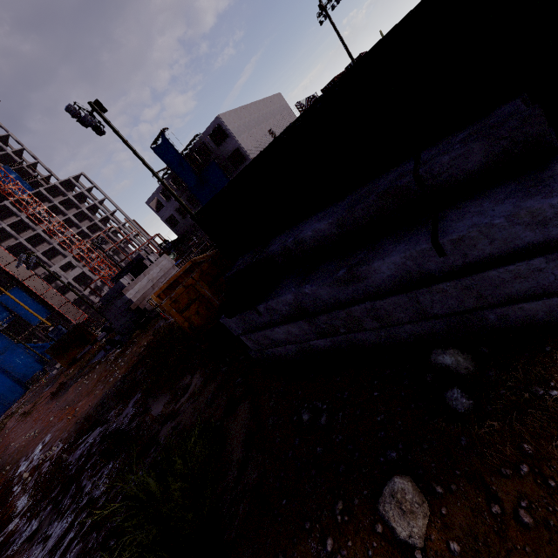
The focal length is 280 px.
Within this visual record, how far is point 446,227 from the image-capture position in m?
2.29

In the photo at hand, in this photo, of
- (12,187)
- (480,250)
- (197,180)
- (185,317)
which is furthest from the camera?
(12,187)

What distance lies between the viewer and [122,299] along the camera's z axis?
16109 mm

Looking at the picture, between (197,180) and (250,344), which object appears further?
(197,180)

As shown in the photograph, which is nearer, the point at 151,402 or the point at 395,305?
the point at 395,305

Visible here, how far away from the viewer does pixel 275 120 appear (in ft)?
174

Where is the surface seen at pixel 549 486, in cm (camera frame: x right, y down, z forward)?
(161, 124, 166)

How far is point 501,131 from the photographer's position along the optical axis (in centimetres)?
211

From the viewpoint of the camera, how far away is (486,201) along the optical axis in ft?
7.18

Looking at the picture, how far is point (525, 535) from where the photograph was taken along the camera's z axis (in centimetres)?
158

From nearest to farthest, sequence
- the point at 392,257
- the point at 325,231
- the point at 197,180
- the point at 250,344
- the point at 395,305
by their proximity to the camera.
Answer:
the point at 392,257 < the point at 395,305 < the point at 325,231 < the point at 250,344 < the point at 197,180

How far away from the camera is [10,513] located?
7.79 meters

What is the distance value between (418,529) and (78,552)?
5337mm

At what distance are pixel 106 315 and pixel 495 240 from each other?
2056 centimetres

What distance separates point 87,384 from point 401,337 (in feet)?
55.9

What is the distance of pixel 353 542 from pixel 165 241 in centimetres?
6060

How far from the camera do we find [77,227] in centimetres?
7275

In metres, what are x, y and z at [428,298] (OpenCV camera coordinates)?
(1.37, 0.18, 2.55)

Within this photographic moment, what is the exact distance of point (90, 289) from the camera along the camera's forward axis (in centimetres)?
6291

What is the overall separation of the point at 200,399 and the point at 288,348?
8.60 ft

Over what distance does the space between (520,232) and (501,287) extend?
0.47 m

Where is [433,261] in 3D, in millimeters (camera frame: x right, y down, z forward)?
(1302, -150, 2348)

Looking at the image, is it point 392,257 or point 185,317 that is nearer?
point 392,257
